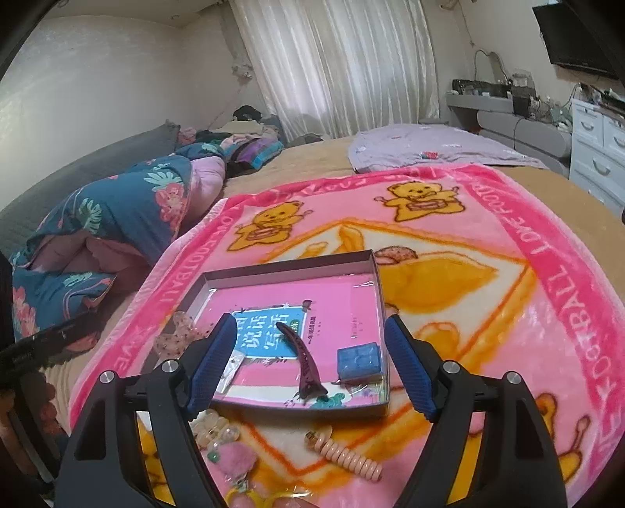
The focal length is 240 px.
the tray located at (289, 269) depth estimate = 38.0cm
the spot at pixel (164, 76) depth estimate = 163.7cm
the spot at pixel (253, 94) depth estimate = 226.8cm
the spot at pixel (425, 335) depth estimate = 24.2cm
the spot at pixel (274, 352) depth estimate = 27.6cm
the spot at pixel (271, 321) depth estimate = 31.7cm
